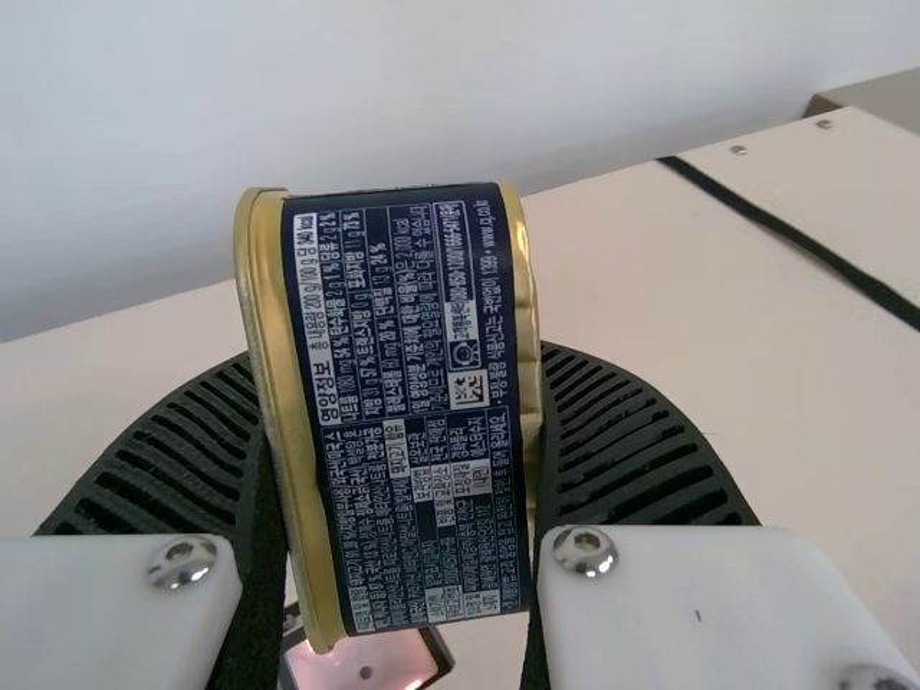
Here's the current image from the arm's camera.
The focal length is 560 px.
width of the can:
0.05 metres
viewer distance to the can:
0.10 metres
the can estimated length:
0.08 metres
